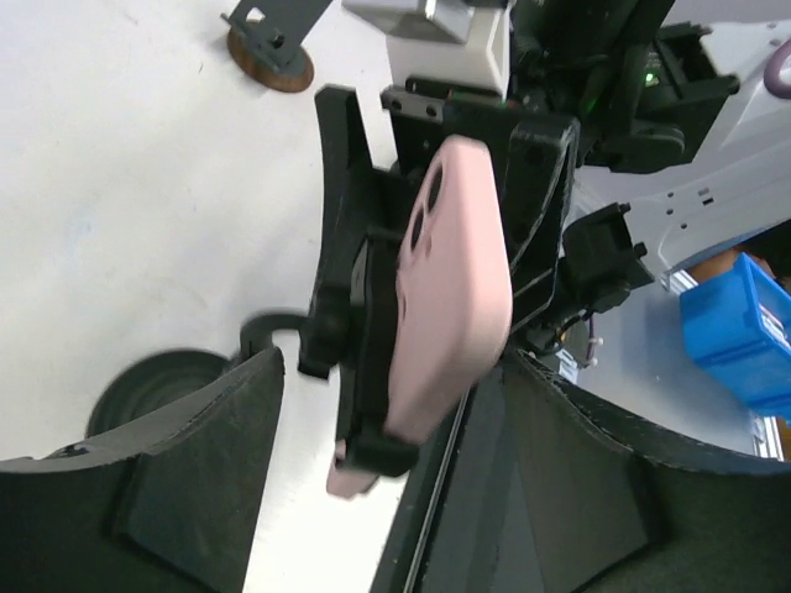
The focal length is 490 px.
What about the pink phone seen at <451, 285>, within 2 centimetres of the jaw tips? no
